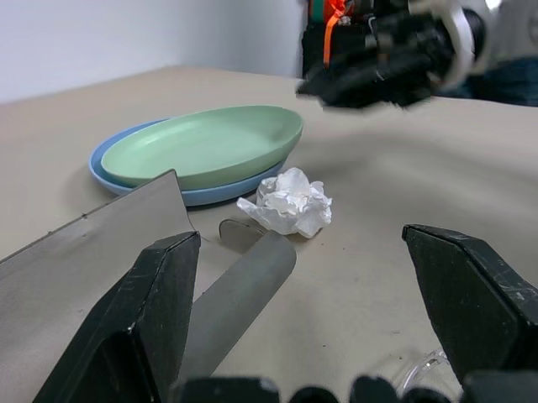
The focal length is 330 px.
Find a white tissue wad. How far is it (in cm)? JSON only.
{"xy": [292, 205], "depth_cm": 23.0}
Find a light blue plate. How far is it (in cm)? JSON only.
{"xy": [227, 192], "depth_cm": 27.1}
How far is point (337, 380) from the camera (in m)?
0.15
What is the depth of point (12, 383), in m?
0.15
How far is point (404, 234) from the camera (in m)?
0.11
